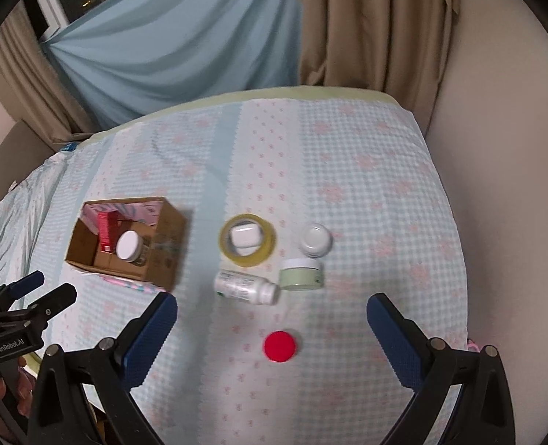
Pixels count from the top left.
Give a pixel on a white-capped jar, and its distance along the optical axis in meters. (316, 238), 0.364 m
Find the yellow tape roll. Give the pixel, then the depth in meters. (267, 243), 0.388 m
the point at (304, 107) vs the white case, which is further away point at (304, 107)
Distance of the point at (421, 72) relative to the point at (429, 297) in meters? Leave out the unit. 0.698
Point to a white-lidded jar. (128, 245)
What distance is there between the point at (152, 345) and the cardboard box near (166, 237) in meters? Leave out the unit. 0.350
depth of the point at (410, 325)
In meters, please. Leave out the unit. 0.074
